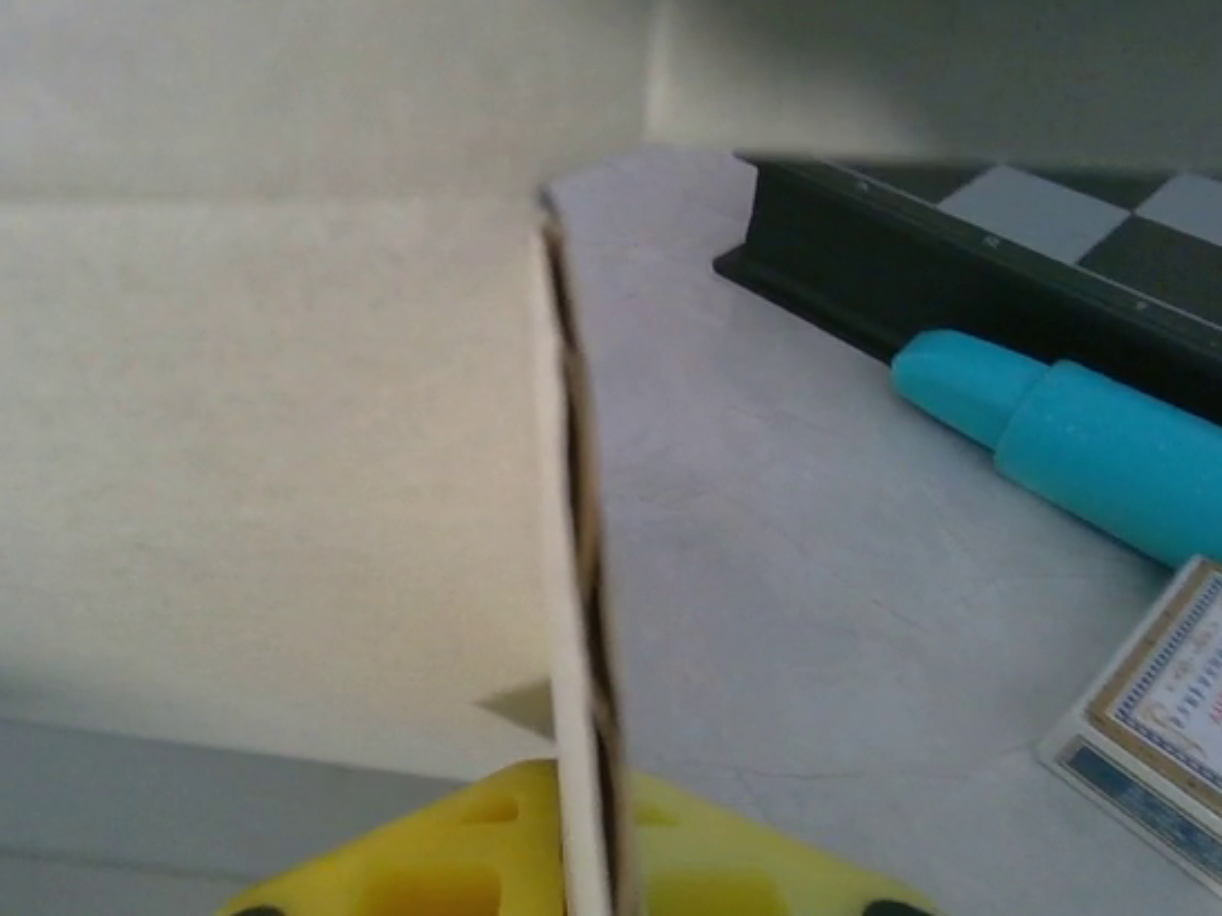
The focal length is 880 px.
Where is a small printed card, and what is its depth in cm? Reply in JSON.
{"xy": [1171, 740], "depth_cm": 15.8}
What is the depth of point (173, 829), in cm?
15.9
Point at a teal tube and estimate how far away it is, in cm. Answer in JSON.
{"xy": [1180, 488], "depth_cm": 19.2}
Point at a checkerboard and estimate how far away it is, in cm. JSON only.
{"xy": [1189, 242], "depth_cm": 23.6}
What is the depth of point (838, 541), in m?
0.21
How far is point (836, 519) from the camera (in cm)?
21.7
